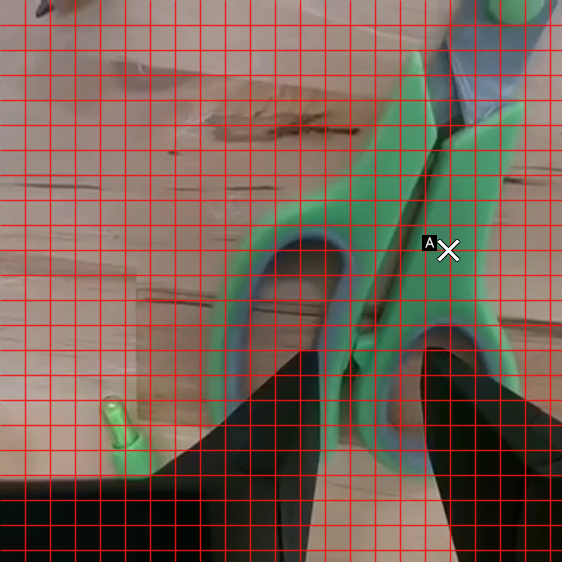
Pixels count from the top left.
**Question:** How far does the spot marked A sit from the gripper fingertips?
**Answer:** It measures 0.03 m.

